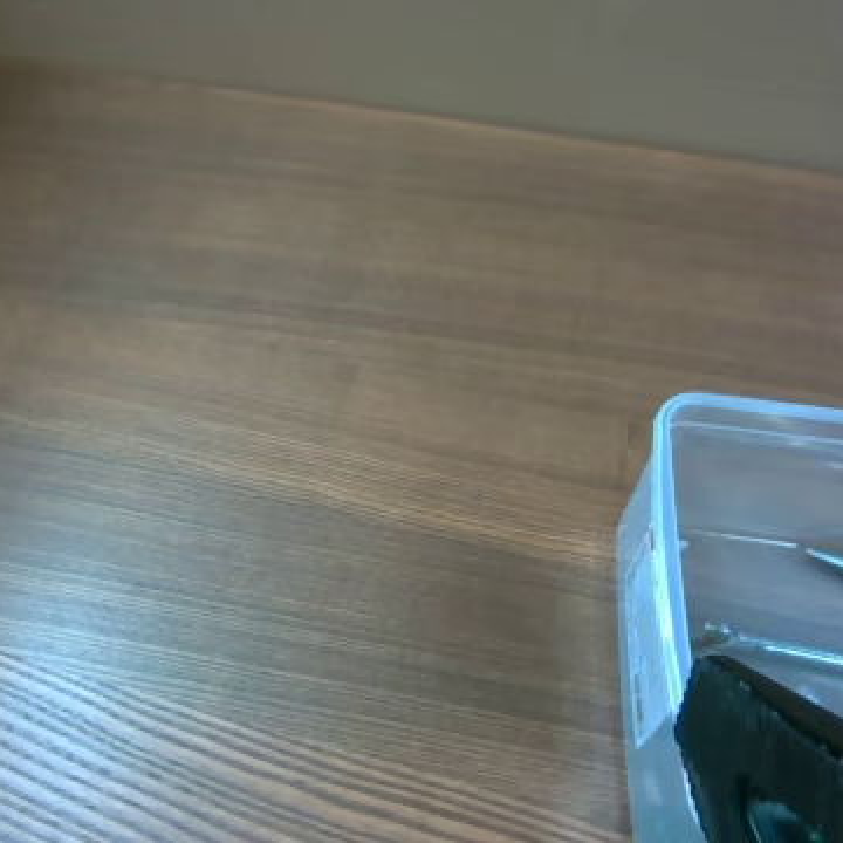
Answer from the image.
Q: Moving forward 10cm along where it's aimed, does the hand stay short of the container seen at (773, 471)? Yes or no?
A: Yes
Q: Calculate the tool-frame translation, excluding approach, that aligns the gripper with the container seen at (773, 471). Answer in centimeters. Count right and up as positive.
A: [21.1, -10.6]
